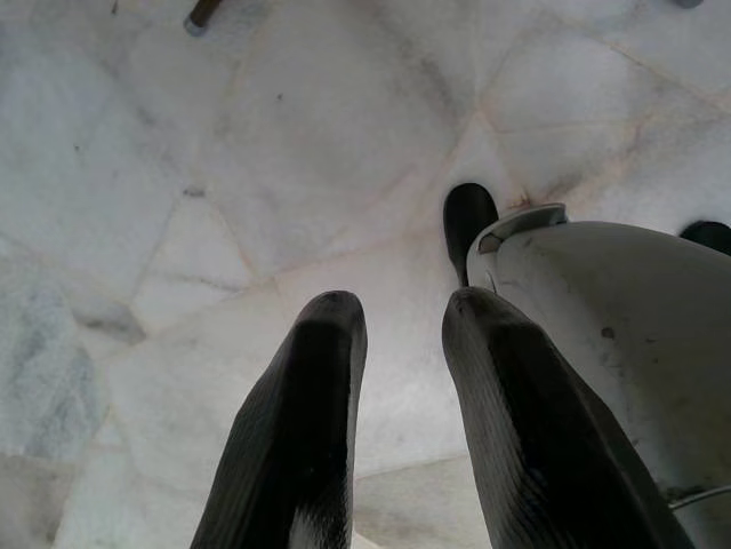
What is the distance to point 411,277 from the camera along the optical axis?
0.67 m

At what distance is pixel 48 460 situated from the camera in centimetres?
78.5

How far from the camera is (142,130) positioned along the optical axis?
27.29 inches

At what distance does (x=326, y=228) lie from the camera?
67.8 cm

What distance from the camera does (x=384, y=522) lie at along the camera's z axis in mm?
721

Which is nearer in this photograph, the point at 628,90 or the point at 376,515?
the point at 628,90

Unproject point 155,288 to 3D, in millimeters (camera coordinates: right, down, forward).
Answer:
(-331, 25, 723)

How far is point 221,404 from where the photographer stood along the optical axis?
2.416ft

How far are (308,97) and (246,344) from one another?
1.224 feet

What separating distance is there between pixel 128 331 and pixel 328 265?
34.1 centimetres

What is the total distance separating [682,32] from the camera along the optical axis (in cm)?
60.7

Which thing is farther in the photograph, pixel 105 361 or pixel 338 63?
pixel 105 361

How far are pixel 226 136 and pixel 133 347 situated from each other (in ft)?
1.19

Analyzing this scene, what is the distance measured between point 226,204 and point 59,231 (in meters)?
0.28

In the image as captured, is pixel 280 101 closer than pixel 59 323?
Yes

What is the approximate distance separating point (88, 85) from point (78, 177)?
0.452ft

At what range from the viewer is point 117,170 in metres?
0.71

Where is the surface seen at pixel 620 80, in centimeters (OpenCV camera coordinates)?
(32.8, -25.3, 61.9)

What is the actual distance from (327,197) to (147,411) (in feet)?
1.48

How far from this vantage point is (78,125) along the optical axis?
27.77 inches

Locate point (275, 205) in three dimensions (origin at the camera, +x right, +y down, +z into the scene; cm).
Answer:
(-13.8, -9.8, 68.2)
